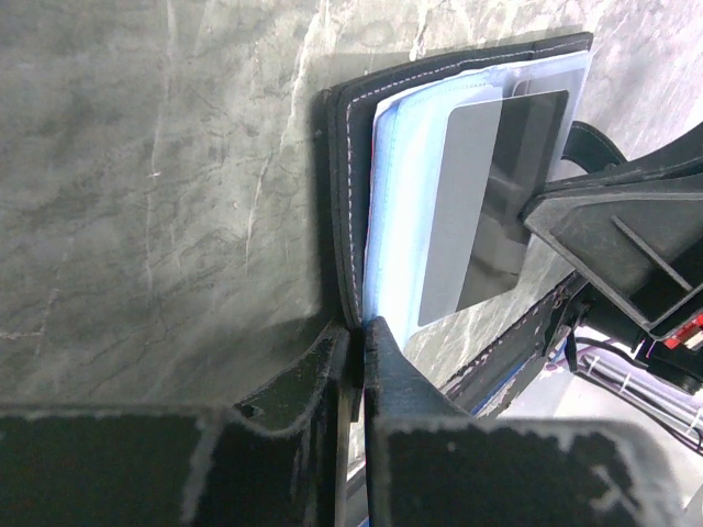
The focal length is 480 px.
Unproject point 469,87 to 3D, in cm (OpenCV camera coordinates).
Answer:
(3.5, -5.2, 13.7)

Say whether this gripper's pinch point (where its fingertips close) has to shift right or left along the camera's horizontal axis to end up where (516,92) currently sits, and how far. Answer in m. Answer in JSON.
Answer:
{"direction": "right", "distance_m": 0.053}

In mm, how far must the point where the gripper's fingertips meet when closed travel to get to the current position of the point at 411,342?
60

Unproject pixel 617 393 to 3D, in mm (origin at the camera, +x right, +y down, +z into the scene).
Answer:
(436, 213, 742)

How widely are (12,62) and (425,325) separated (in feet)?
0.49

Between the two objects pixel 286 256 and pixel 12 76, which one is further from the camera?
pixel 286 256

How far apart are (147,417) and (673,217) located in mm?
204

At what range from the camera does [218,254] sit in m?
0.10

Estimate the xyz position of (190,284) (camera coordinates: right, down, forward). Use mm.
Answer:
(-34, 5, 102)

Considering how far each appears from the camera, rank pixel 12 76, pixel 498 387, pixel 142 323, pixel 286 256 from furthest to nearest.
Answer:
pixel 498 387, pixel 286 256, pixel 142 323, pixel 12 76

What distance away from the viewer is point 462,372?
0.922 ft

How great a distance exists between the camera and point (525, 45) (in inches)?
6.21

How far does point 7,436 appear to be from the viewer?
0.113 ft

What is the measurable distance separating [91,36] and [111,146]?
0.053 feet

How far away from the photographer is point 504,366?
35.8cm

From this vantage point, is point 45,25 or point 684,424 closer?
point 45,25

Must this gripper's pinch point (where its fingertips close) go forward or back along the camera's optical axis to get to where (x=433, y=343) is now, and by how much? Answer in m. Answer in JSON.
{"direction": "forward", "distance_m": 0.074}

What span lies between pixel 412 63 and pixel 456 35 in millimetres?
23

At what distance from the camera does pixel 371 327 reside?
128 mm

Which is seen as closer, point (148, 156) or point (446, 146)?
point (148, 156)

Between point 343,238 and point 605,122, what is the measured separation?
0.789 ft

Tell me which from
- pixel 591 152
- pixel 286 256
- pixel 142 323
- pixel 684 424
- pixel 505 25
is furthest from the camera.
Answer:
pixel 684 424

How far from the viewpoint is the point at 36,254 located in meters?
0.08

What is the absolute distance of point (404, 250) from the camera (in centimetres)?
14.6

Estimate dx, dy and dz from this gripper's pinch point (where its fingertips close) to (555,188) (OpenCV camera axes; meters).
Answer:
(0.077, -0.048, 0.033)

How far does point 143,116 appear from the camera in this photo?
0.08 m
